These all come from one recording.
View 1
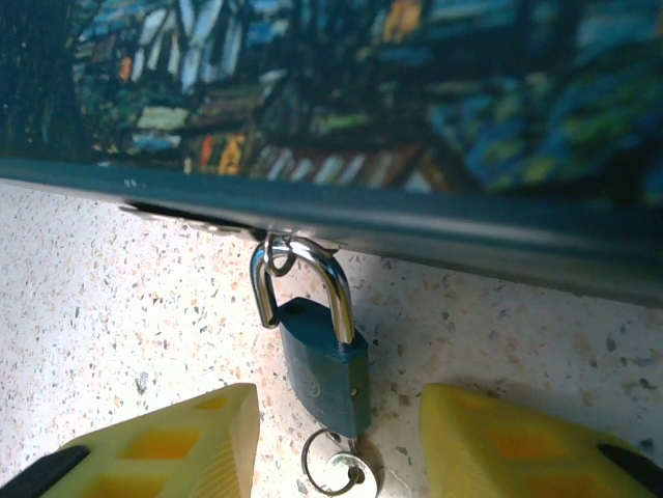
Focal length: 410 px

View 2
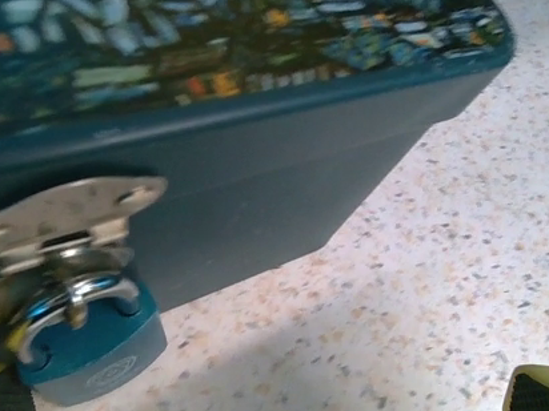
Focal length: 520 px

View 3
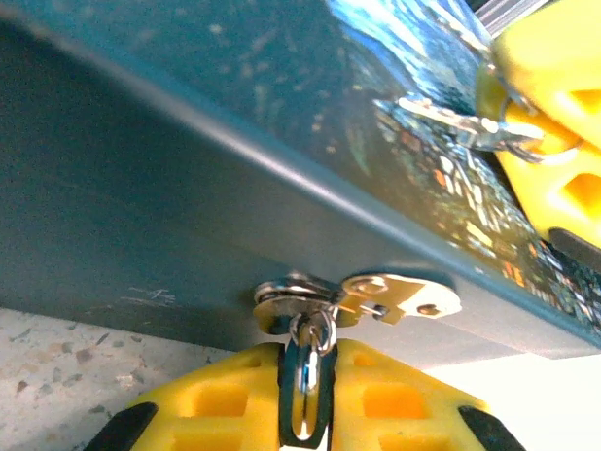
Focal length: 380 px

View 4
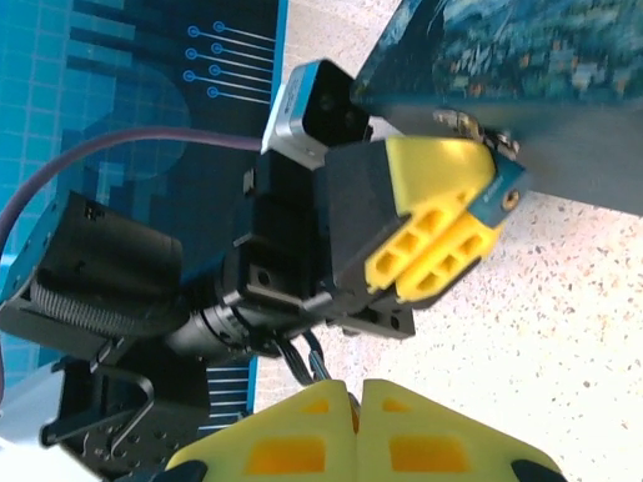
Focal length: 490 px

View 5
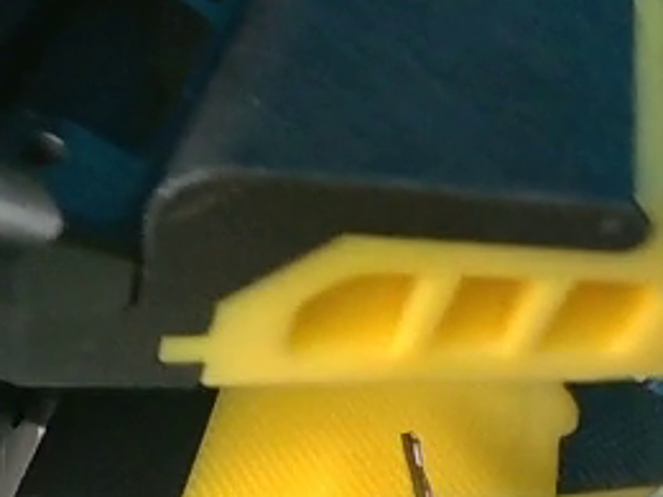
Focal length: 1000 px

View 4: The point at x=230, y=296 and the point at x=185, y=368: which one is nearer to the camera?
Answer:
point at x=230, y=296
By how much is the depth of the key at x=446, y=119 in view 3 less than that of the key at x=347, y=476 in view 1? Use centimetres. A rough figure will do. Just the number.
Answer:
4
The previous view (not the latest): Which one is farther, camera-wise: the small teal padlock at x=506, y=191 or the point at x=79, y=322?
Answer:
point at x=79, y=322
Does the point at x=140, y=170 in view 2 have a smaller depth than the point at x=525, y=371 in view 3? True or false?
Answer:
true
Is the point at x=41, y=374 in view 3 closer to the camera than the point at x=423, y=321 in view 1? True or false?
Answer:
true
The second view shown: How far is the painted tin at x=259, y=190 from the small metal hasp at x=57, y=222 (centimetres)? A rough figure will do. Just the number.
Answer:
4
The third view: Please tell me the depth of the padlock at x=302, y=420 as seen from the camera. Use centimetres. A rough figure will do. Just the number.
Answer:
7
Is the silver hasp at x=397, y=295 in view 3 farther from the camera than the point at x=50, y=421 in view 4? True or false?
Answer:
false
